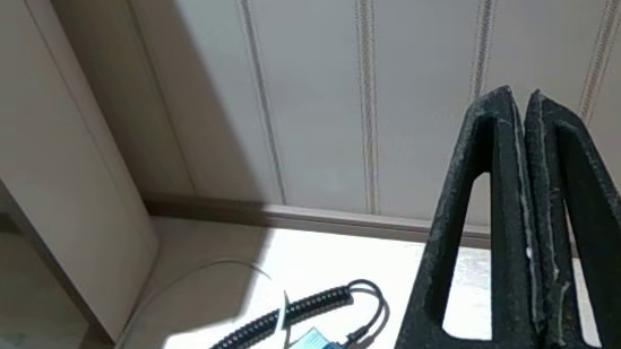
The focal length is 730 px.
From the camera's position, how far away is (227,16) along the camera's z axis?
610 mm

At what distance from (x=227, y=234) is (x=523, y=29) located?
1.422ft

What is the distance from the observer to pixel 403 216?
773mm

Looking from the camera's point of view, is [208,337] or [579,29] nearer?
[579,29]

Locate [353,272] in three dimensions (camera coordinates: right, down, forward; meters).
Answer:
(0.048, 0.102, 0.772)

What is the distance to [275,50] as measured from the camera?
2.050ft

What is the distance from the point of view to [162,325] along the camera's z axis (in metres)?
0.785

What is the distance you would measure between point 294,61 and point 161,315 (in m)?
0.319

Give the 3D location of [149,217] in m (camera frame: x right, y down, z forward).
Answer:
(-0.162, 0.044, 0.819)

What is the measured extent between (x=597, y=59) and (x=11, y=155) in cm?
43.6

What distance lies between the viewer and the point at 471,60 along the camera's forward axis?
0.567m

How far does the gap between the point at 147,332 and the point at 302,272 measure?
16.1 cm

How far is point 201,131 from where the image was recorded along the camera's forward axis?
2.454ft

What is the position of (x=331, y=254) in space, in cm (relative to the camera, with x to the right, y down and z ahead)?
(2.7, 8.5, 79.6)

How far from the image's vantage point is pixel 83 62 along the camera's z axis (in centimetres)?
71.0

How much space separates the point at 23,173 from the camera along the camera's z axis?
596 mm

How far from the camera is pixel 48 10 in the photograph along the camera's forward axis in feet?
1.968

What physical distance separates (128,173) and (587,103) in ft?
1.460

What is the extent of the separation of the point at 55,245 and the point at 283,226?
252 millimetres
